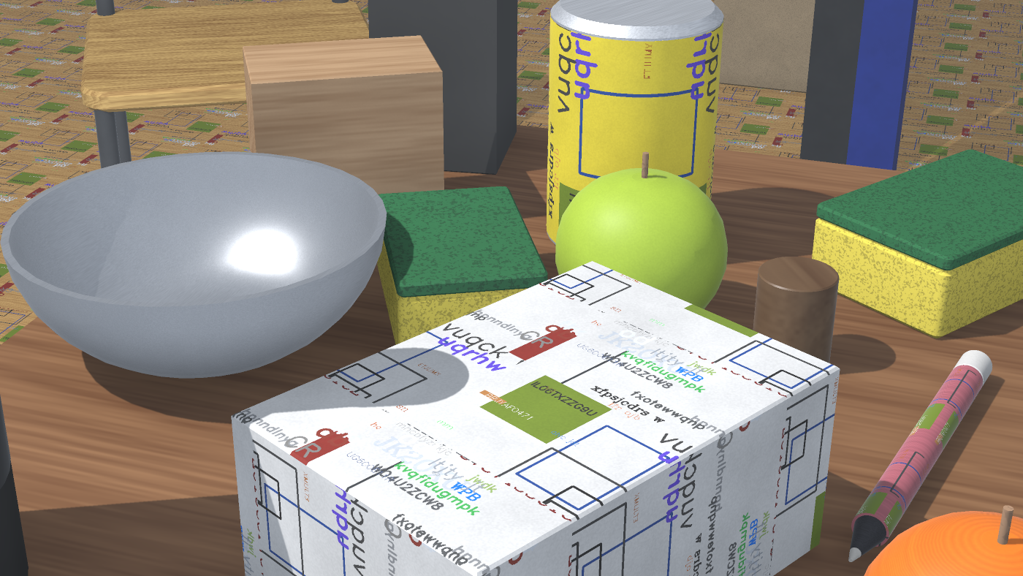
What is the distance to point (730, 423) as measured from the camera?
0.43m

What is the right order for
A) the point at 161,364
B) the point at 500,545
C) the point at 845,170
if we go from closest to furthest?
1. the point at 500,545
2. the point at 161,364
3. the point at 845,170

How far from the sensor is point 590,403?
43.7cm

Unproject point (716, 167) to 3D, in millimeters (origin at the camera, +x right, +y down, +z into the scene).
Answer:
(105, -62, 777)

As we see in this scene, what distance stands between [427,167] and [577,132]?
3.19 inches

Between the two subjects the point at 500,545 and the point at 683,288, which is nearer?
the point at 500,545

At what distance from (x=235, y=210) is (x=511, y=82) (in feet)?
0.63

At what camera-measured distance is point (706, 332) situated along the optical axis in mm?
476

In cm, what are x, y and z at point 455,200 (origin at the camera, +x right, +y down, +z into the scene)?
(-2.4, -3.7, 64.6)

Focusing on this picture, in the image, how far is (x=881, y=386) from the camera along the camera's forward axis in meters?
0.58

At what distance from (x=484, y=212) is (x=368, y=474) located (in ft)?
0.81

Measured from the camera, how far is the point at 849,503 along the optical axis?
50.9 centimetres

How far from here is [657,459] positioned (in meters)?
0.41

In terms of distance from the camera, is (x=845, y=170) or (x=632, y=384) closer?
(x=632, y=384)

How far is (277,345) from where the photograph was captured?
1.815 ft

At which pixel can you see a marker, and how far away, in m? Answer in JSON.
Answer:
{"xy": [918, 454], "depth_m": 0.514}

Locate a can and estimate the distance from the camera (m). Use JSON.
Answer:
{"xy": [630, 92], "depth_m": 0.628}

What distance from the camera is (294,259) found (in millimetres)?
642

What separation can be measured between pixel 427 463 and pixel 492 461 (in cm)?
1.7
